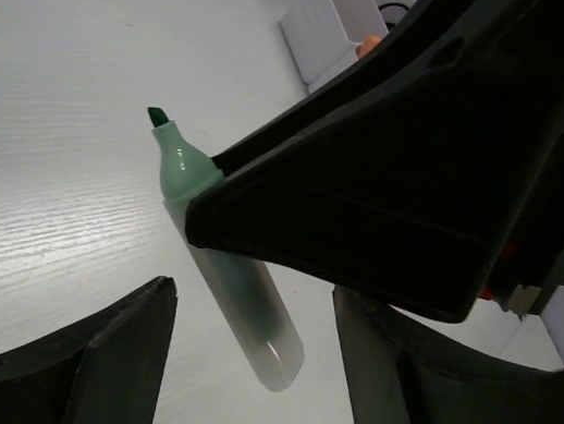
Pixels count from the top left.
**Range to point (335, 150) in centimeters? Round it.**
10 centimetres.

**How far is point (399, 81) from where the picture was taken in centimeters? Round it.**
10 centimetres.

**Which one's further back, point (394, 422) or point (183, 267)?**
Point (183, 267).

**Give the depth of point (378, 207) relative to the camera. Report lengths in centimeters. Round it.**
11 centimetres.

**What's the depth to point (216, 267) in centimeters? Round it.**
14 centimetres.

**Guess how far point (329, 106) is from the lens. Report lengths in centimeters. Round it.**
13 centimetres.

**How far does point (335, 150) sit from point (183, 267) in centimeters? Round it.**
22 centimetres.

